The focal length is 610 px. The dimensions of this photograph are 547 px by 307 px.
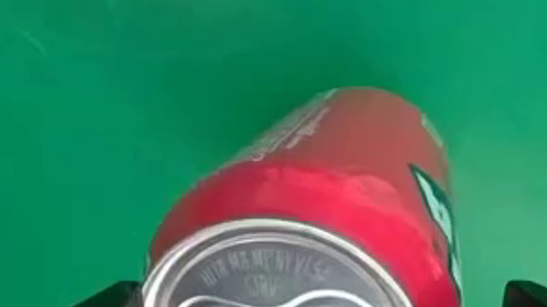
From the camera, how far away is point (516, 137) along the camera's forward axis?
8.75 inches

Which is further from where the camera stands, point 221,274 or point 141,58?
point 141,58

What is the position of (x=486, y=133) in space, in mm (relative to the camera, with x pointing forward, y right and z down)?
(222, 77, -7)

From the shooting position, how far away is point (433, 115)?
0.725 ft

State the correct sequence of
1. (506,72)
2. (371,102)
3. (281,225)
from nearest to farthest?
(281,225) → (371,102) → (506,72)

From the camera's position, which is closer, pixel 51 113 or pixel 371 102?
pixel 371 102

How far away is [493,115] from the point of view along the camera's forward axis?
0.220 meters

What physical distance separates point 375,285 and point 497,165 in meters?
0.139

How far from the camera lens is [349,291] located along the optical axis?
0.345ft

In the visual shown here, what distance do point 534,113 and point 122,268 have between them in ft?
0.545

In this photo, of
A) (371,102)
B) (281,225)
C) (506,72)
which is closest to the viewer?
(281,225)

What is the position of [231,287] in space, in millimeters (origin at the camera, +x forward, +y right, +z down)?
(108, -7, 24)

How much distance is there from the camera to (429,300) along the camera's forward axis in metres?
0.106

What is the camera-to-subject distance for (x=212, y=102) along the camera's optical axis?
22.2 cm

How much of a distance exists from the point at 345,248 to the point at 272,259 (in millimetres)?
13

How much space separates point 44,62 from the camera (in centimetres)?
22.0

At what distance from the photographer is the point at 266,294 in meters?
0.108

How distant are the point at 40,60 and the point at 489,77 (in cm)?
15.9

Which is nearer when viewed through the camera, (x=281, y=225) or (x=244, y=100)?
(x=281, y=225)

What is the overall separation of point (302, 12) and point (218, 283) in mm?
129

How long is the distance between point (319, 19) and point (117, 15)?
0.228 feet

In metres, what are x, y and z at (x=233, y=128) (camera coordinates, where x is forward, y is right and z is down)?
(0.224, -0.014, -0.009)

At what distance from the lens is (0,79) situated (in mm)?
222
